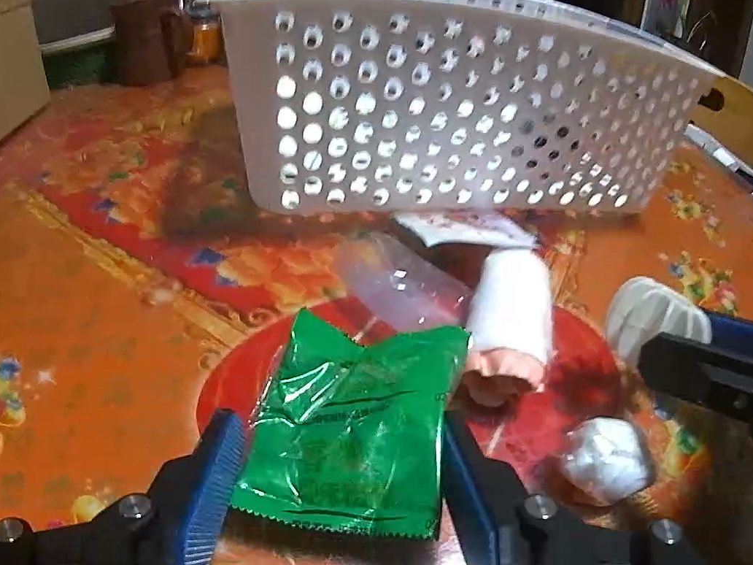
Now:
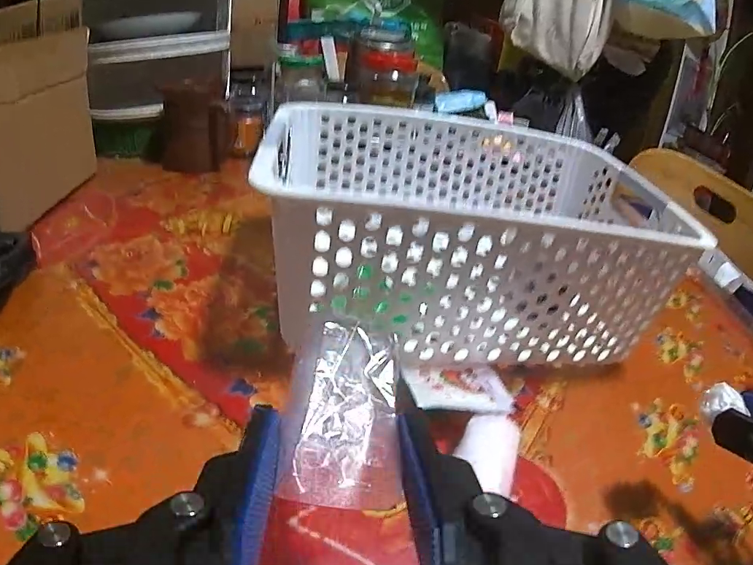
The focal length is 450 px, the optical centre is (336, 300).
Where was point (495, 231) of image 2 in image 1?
[484, 27]
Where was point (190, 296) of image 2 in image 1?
[148, 181]
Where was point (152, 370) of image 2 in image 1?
[106, 256]
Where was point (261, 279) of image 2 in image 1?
[227, 156]
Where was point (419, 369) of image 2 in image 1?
[417, 214]
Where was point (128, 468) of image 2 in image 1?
[76, 363]
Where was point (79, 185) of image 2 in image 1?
[32, 115]
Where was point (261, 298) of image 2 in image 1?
[228, 172]
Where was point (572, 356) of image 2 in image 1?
[587, 200]
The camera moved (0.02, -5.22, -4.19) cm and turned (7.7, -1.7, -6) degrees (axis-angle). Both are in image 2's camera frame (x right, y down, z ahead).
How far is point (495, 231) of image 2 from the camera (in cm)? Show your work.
In image 1: (484, 27)
Lens distortion: too large to triangulate
Depth ~ 21.1 cm
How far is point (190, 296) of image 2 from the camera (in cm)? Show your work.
In image 1: (148, 181)
Lens distortion: too large to triangulate
Depth ~ 33.9 cm
